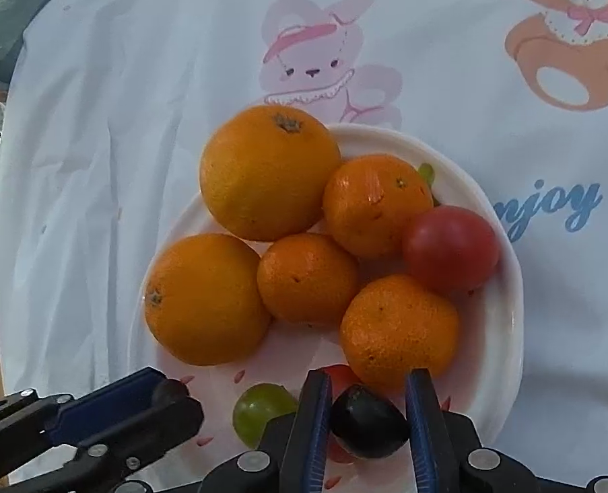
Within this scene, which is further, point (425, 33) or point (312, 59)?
point (312, 59)

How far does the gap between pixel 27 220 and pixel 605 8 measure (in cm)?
49.7

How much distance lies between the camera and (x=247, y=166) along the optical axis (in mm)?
160

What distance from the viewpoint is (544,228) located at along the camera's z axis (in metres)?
0.138

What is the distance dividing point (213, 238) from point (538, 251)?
0.137 metres

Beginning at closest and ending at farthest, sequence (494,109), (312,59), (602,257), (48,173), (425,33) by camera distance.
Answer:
(602,257)
(494,109)
(425,33)
(312,59)
(48,173)

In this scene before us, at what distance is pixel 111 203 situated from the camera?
0.969 feet

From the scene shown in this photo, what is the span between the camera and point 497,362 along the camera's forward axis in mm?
121

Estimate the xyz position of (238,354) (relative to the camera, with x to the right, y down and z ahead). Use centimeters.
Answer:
(-3.1, 4.9, 18.4)

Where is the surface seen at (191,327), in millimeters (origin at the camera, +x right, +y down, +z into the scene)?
(-49, 34, 170)

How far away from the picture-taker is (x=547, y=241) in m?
0.135

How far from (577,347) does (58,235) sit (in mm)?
378

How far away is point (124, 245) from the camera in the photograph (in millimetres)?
269

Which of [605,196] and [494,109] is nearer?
[605,196]

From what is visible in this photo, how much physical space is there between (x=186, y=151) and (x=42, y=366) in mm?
198

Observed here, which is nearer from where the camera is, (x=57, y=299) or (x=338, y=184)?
(x=338, y=184)

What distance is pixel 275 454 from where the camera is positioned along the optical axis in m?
0.084

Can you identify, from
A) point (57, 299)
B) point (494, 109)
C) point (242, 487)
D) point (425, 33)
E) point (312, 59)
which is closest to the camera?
point (242, 487)

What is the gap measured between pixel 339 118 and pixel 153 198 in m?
0.138

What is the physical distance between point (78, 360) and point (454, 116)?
27.4 cm

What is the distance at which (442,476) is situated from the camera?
6.8cm

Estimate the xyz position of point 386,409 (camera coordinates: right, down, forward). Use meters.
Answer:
(0.023, 0.046, 0.110)

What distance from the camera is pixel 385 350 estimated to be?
0.444ft
